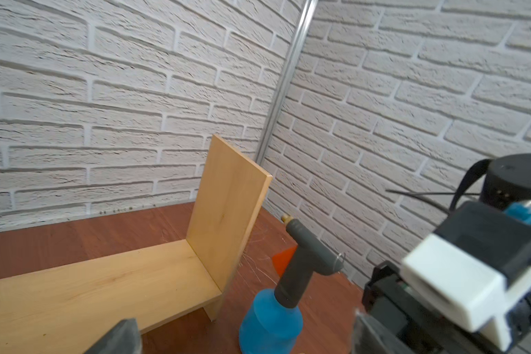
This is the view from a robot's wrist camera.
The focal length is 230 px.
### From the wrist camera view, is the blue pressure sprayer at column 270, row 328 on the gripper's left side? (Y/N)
N

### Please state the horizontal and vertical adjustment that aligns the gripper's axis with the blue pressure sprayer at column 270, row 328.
3.7 cm to the right; 25.2 cm down

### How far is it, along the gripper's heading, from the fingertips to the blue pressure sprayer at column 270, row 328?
~17.3 cm

